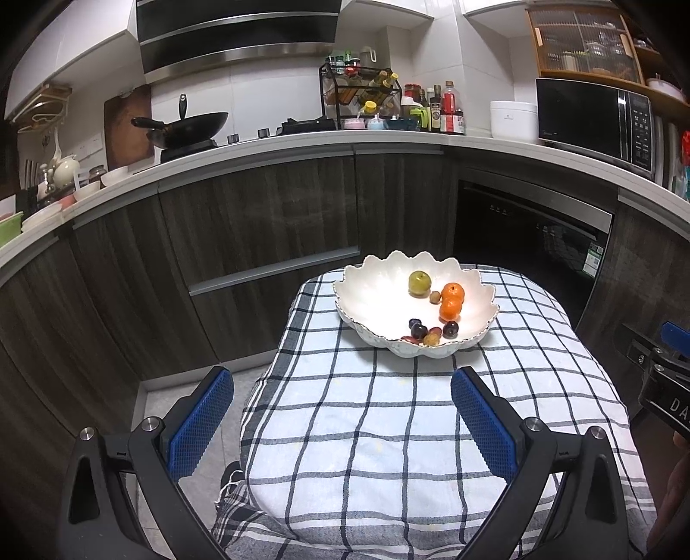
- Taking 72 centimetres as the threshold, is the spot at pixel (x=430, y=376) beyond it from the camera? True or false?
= false
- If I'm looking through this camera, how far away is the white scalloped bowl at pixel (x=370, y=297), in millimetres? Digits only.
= 511
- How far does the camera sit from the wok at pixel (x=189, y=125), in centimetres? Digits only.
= 63.2
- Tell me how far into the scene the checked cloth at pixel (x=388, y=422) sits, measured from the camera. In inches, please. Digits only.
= 11.7
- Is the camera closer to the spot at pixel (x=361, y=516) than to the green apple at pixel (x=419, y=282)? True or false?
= true
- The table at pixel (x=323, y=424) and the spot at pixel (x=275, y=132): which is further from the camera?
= spot at pixel (x=275, y=132)
